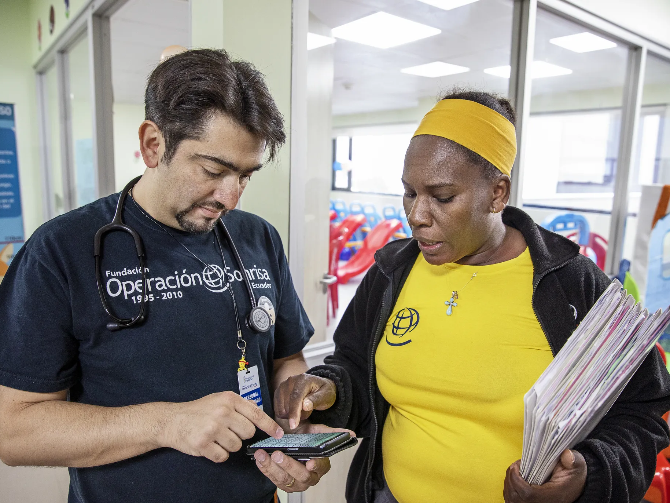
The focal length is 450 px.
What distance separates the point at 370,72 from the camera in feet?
16.5

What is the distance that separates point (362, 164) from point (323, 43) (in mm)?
5508

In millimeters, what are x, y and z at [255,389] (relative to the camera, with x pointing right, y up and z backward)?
(-195, -337, -1104)

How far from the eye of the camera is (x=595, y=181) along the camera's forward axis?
3.60 metres

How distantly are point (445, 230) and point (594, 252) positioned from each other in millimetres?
3075

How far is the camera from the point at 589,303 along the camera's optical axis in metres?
1.07

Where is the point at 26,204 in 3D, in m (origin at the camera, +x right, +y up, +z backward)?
(-2.19, 0.33, -3.17)

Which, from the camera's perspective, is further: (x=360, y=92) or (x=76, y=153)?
(x=360, y=92)

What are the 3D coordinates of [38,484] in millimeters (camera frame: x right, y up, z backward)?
(-1623, -1273, -2444)

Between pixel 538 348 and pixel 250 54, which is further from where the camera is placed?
pixel 250 54

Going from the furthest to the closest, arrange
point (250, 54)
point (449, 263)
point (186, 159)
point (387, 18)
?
point (387, 18) → point (250, 54) → point (449, 263) → point (186, 159)

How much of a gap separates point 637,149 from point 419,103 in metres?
3.14

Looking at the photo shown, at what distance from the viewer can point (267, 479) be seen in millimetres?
1136

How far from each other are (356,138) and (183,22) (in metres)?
4.63

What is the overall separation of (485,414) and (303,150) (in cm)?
110

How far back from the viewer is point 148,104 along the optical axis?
971 millimetres

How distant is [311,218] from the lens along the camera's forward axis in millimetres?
2014

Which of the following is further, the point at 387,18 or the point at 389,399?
the point at 387,18

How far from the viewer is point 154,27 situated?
3.00 m

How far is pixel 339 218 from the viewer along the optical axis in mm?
5725

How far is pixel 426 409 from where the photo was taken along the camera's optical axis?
1.13 m

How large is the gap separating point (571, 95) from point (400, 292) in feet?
11.6

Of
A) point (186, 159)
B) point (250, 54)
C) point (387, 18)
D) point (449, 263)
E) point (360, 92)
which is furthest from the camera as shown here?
point (360, 92)
